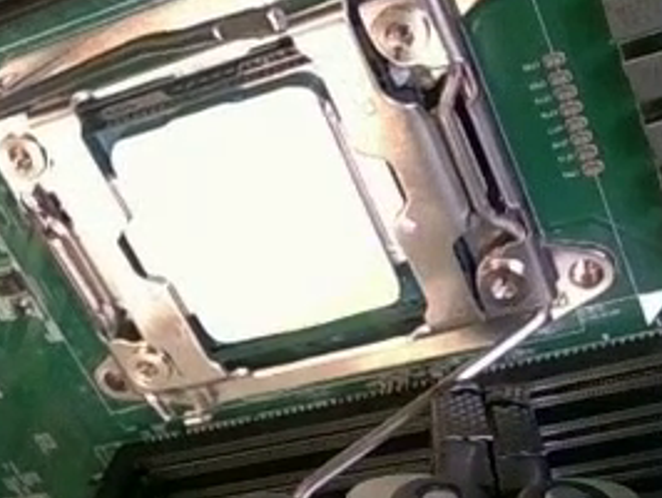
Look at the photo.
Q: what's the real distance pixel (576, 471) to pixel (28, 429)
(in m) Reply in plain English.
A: As the crow flies, pixel (576, 471) to pixel (28, 429) is 0.112 metres.
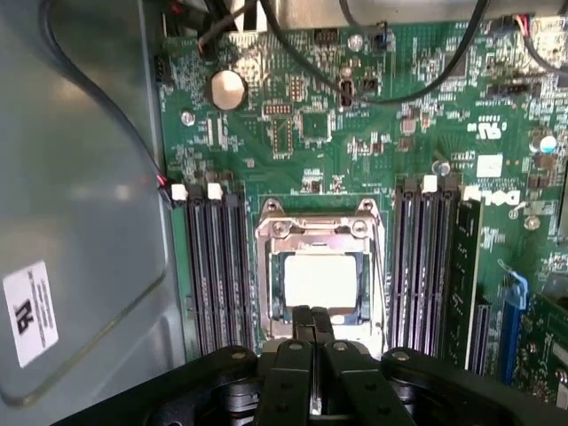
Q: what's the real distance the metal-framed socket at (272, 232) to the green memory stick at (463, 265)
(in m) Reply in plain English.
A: As the crow flies, the metal-framed socket at (272, 232) to the green memory stick at (463, 265) is 0.106 metres.
